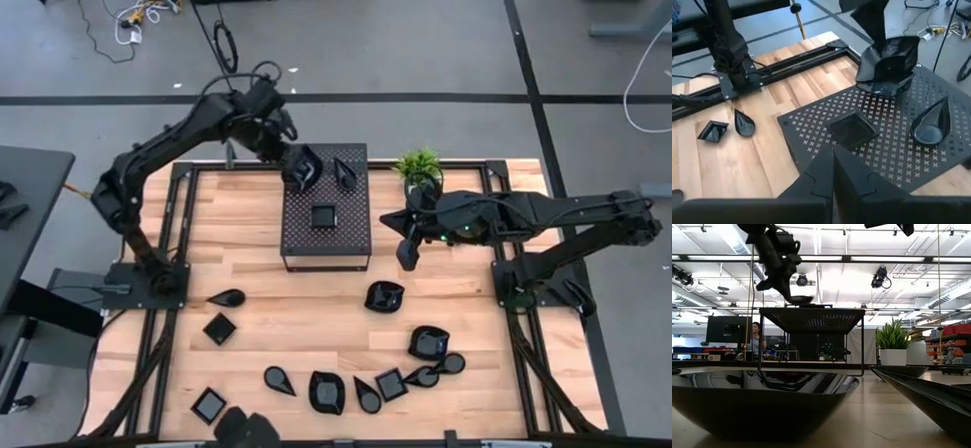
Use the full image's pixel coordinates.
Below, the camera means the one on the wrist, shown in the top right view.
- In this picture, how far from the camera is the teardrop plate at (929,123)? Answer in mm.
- About 321 mm.
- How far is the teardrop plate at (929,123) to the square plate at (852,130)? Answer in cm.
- It comes to 11.7 cm.
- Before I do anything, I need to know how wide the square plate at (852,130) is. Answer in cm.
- My estimate is 6.4 cm.
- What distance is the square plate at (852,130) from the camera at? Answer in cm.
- It's 33.5 cm away.
